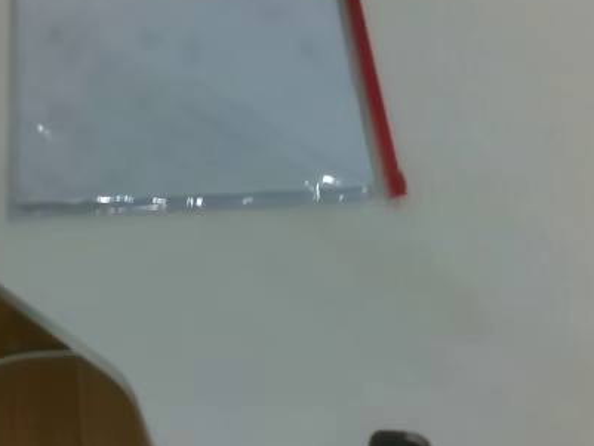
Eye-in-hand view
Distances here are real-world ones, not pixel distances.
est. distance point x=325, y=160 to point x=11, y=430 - 879 millimeters
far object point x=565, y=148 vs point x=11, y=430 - point x=11, y=430
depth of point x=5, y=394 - 1279 millimeters
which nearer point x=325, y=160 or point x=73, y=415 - point x=325, y=160
